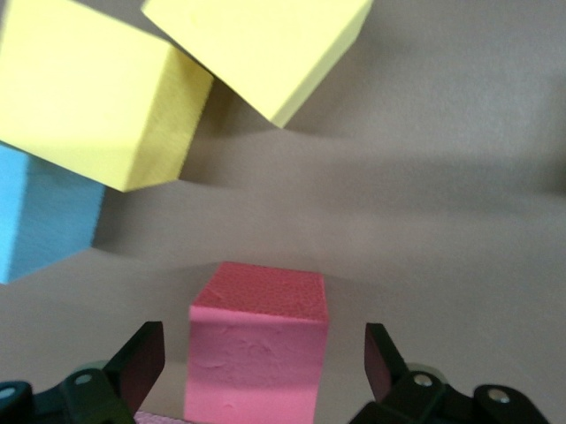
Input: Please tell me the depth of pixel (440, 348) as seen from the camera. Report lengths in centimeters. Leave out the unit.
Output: 20.7
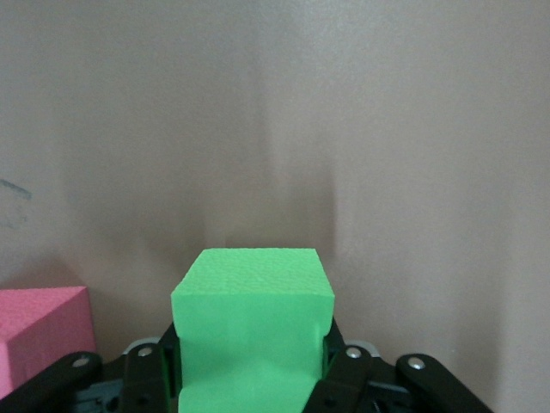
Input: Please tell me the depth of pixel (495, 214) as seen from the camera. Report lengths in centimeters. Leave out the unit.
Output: 18.6
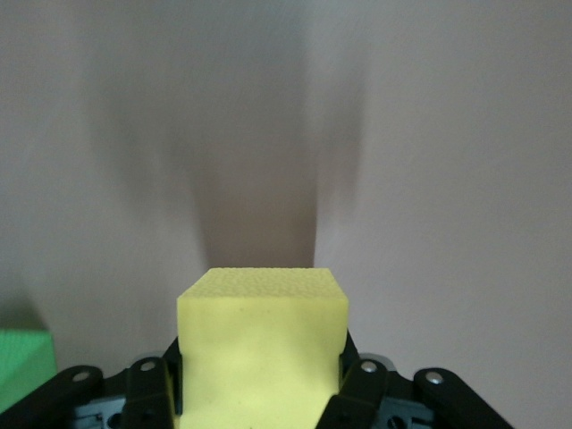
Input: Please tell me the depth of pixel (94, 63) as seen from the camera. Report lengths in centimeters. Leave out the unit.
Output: 17.5
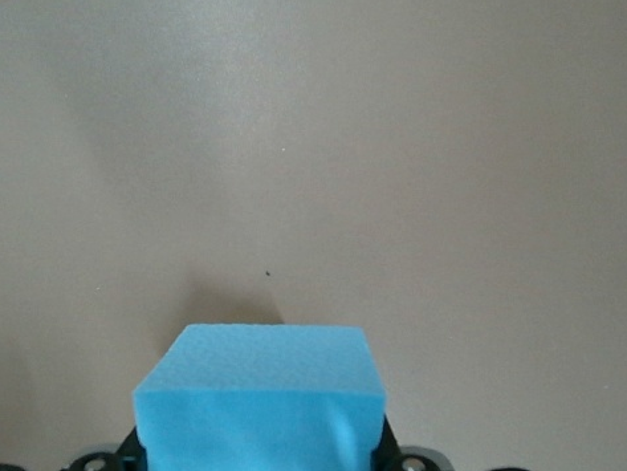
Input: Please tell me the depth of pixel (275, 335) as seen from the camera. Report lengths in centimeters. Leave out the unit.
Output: 16.3
